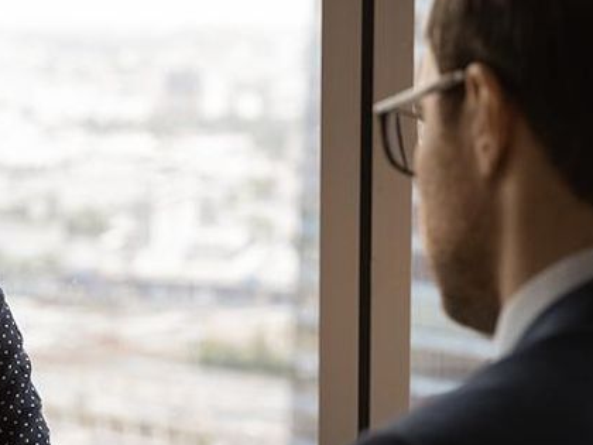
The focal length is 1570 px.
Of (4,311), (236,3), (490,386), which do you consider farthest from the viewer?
(236,3)

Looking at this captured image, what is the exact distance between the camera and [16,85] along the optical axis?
248cm

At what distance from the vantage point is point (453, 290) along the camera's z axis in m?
1.14

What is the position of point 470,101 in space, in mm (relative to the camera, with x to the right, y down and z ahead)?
(117, -82, 1081)

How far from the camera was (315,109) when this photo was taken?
7.65ft

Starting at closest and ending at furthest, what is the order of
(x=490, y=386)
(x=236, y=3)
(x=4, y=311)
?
(x=490, y=386), (x=4, y=311), (x=236, y=3)

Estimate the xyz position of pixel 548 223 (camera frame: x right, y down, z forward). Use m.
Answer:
(0.17, 0.00, 1.06)

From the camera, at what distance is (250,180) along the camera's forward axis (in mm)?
2433

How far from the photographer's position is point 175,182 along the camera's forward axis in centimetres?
249

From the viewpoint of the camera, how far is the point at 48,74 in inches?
97.5

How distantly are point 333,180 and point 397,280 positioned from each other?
0.17 m

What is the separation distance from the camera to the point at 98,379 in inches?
99.9

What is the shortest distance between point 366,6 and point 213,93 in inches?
13.0

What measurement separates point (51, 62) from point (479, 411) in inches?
65.0

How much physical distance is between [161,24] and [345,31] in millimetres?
348

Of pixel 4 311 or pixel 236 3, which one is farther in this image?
pixel 236 3

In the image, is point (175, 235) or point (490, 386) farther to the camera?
point (175, 235)

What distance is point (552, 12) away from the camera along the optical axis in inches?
40.5

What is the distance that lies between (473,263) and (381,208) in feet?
3.77

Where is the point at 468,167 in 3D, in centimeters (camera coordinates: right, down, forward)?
(12, -4, 110)

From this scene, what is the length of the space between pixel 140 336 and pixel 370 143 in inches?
20.9

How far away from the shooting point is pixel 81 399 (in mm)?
2537

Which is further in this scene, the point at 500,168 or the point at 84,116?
the point at 84,116
